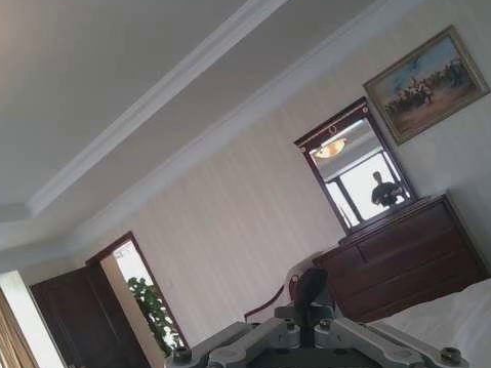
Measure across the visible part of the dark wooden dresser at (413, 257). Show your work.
Actual size ≈ 110.2 cm
Opposite edges: (334, 297), (465, 232)
Size in the image = sqrt((465 - 334)^2 + (297 - 232)^2) = 146 px
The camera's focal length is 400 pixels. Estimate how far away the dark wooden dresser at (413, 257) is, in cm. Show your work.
Depth = focal length * actual size / size in the image = 400 * 110.2 / 146 = 301.9 cm
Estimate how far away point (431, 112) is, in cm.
326.4
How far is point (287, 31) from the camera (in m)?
2.986
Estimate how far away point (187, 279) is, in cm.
454.4
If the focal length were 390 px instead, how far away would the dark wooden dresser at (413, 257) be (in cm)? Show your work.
Depth = focal length * actual size / size in the image = 390 * 110.2 / 146 = 294.4 cm
